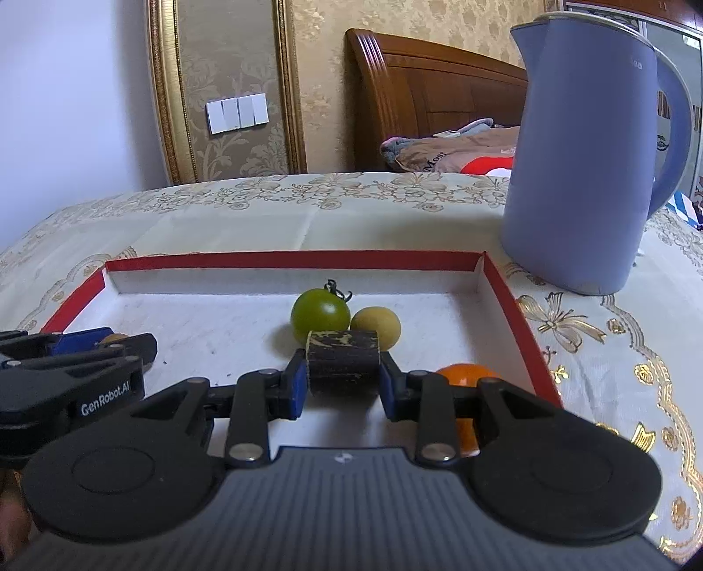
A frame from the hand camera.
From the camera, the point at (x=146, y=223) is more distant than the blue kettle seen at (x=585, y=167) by 0.21 m.
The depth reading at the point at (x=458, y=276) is 0.23 m.
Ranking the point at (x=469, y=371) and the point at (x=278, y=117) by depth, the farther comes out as the point at (x=278, y=117).
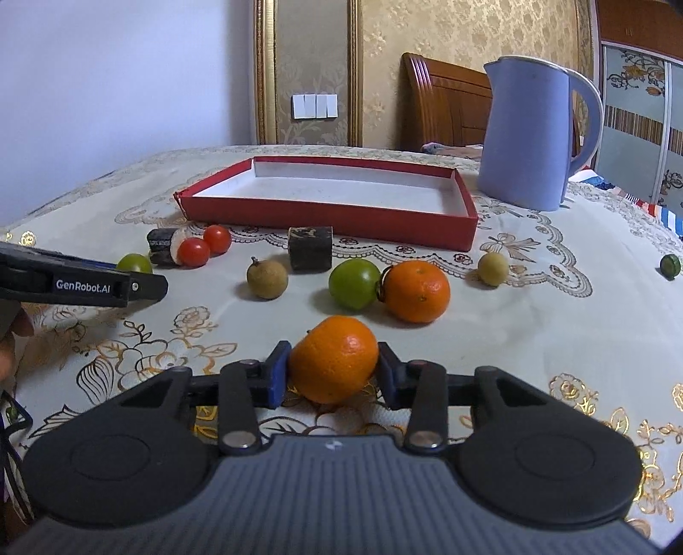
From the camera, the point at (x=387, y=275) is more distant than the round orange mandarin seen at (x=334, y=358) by 0.09 m.
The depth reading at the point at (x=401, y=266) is 0.20 m.
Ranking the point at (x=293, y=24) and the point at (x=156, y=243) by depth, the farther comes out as the point at (x=293, y=24).
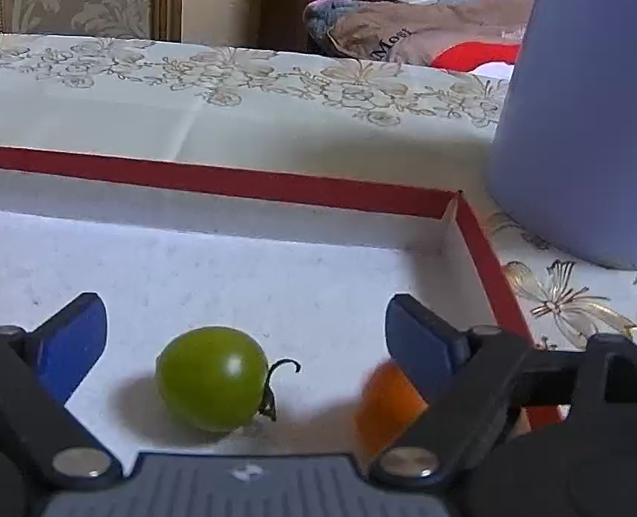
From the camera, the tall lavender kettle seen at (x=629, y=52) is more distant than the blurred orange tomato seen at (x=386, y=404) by 0.08 m.
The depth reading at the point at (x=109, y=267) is 0.24 m.
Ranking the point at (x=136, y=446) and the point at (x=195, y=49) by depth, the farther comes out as the point at (x=195, y=49).
